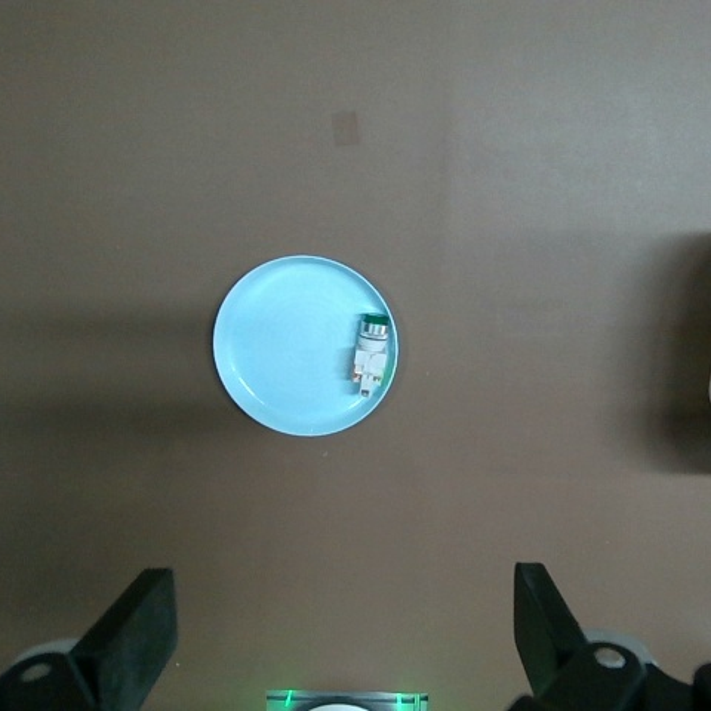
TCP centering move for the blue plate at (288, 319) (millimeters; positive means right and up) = (-88, +68)
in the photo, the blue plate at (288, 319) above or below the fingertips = above
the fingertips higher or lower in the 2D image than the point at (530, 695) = higher
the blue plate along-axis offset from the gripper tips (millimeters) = 426
